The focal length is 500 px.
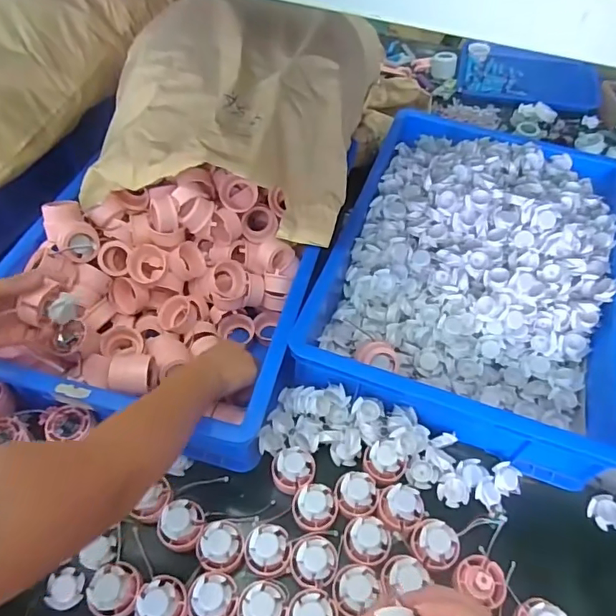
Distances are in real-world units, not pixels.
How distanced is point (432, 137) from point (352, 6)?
0.620 meters

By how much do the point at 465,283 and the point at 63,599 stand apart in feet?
2.075

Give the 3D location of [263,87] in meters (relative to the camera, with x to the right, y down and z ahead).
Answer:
(-0.060, -0.300, 0.686)

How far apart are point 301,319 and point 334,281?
0.357 ft

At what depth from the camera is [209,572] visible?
0.535 m

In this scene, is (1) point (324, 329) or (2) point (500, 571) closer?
(2) point (500, 571)

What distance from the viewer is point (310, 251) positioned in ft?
2.327

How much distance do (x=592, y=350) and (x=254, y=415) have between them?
48.1 cm

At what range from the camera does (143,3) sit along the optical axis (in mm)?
826

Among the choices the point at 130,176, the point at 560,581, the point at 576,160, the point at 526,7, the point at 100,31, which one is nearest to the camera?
the point at 526,7

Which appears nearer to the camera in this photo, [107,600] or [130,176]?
[107,600]

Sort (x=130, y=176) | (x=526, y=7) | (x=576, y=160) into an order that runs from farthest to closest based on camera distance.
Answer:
(x=576, y=160)
(x=130, y=176)
(x=526, y=7)

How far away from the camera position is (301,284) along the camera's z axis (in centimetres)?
67.9

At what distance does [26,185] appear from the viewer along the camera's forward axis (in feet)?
2.624

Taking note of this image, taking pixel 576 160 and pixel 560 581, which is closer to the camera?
pixel 560 581

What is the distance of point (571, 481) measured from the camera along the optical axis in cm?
62.2

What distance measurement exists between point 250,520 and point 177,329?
28.0 centimetres

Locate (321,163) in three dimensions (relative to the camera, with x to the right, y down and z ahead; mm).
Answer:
(19, -199, 695)

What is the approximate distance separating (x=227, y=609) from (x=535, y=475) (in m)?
0.407

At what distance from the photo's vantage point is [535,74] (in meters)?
1.208

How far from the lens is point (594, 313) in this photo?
691 millimetres

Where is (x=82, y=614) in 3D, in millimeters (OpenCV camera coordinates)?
(-242, 328, 520)

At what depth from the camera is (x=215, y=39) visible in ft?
2.425
